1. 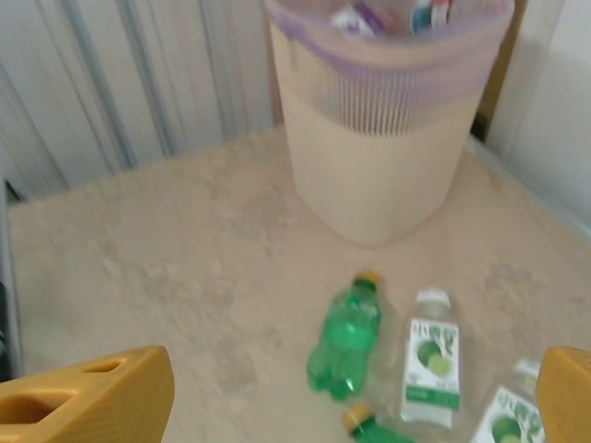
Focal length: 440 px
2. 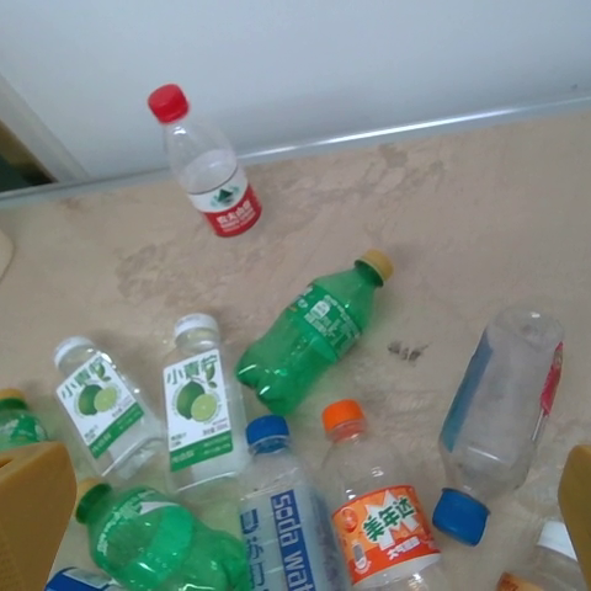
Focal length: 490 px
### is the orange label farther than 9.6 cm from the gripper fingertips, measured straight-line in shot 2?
yes

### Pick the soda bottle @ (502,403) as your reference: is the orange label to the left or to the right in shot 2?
left

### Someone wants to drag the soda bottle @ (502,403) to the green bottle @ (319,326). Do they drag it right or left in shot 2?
left

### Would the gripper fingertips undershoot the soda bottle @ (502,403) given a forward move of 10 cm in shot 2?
yes

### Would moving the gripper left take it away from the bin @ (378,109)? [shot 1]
yes

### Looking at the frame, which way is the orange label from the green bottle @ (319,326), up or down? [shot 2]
down

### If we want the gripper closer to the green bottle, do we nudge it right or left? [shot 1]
left

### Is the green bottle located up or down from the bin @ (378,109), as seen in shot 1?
down

